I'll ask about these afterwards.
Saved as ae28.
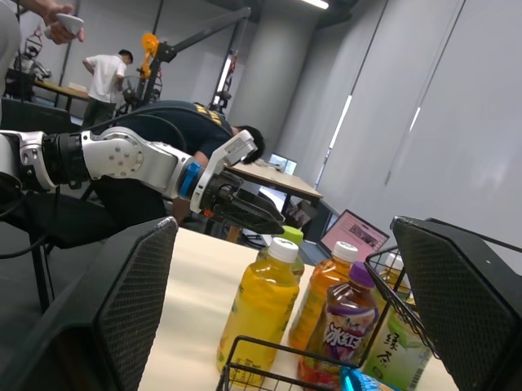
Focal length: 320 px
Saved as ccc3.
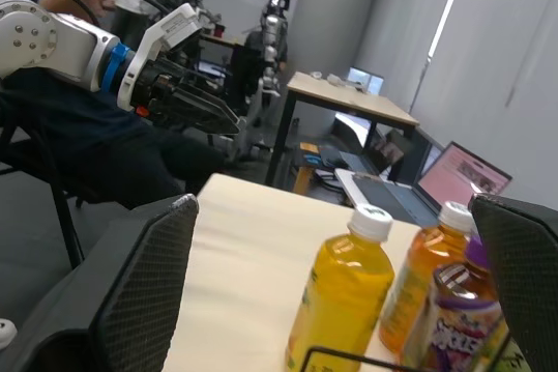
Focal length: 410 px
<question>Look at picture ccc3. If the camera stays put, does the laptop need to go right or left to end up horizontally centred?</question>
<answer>left</answer>
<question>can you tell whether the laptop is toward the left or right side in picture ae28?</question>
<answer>right</answer>
